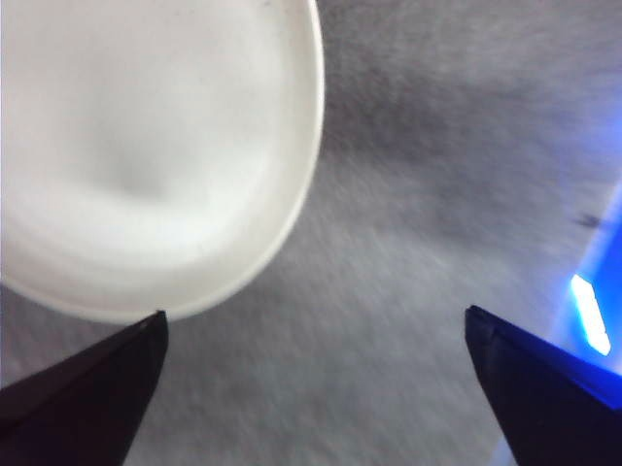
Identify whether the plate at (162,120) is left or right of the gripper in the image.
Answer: Left
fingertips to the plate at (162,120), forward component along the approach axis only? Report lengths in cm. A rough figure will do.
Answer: 7 cm
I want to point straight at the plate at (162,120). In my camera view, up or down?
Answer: Up
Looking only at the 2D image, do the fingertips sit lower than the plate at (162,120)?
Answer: Yes
